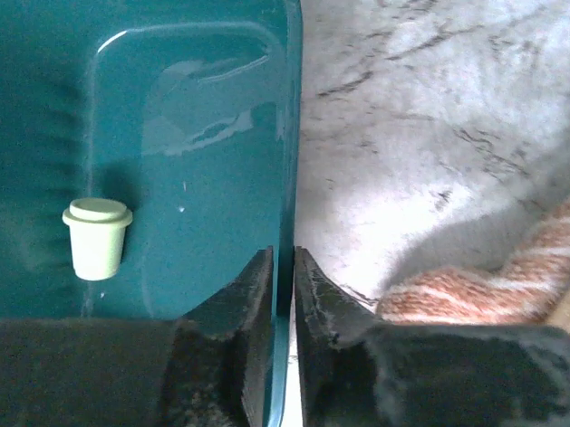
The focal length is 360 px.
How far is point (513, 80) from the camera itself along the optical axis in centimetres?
17.5

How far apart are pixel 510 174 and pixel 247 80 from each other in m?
0.149

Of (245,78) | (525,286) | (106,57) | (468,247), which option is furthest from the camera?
(106,57)

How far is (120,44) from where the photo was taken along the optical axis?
0.225 meters

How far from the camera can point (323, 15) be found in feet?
0.639

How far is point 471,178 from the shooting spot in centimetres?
18.2

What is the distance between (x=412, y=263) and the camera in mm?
190

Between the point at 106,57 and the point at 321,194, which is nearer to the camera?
the point at 321,194

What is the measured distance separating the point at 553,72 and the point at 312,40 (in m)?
0.122

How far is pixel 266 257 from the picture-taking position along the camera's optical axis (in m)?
0.129

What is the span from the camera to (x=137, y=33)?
22.1 cm

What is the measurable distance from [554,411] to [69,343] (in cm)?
4.2

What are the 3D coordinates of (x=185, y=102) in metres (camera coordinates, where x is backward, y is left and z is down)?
(-0.214, 0.060, -0.067)

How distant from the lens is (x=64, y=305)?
22.7 cm

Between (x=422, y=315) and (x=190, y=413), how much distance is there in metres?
0.144

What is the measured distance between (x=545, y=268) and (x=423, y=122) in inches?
3.50

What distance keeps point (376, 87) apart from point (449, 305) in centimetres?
11.7

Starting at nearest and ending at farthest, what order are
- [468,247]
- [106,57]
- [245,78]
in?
[468,247]
[245,78]
[106,57]

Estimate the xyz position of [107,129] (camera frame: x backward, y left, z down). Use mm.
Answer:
(-230, 115, -54)

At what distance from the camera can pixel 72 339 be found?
3.3cm

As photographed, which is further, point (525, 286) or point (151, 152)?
point (151, 152)

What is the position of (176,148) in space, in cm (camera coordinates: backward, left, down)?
(-21.8, 6.6, -4.0)

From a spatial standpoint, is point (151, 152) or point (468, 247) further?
point (151, 152)
